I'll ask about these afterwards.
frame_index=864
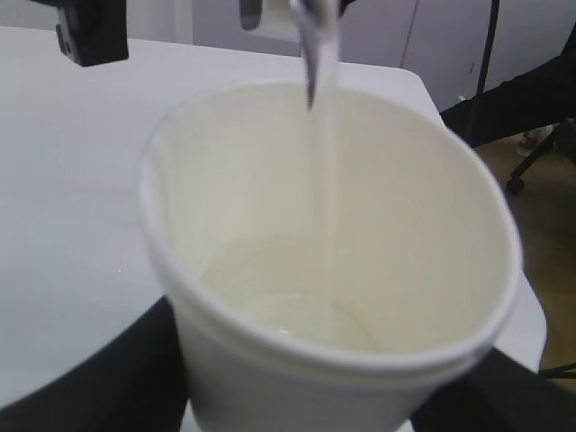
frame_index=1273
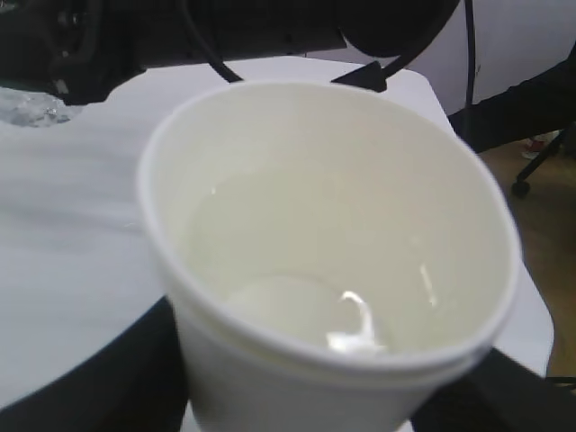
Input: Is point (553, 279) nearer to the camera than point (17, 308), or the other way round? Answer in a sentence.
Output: Comparing how far point (17, 308) and point (553, 279) are from the camera, the nearer is point (17, 308).
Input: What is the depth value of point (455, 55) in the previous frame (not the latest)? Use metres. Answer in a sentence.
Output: Point (455, 55) in the previous frame (not the latest) has a depth from the camera of 1.682 m.
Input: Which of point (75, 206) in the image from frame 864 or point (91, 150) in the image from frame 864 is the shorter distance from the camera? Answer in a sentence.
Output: Out of point (75, 206) in the image from frame 864 and point (91, 150) in the image from frame 864, closest to the camera is point (75, 206) in the image from frame 864.
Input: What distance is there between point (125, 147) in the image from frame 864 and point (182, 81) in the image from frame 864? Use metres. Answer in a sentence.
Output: A string stretched from point (125, 147) in the image from frame 864 to point (182, 81) in the image from frame 864 would measure 0.153 m.
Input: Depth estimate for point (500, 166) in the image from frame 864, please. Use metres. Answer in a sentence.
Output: Looking through the camera, point (500, 166) in the image from frame 864 is about 1.899 m away.
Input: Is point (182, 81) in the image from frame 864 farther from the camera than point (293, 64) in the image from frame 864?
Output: No
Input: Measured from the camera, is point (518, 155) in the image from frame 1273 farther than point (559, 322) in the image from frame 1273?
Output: Yes
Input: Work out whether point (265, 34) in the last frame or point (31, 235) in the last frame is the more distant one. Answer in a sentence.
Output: Measured from the camera, the farther of point (265, 34) in the last frame and point (31, 235) in the last frame is point (31, 235) in the last frame.
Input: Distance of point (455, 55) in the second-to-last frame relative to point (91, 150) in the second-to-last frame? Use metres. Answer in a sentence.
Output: distance from point (91, 150) in the second-to-last frame to point (455, 55) in the second-to-last frame is roughly 1.622 m
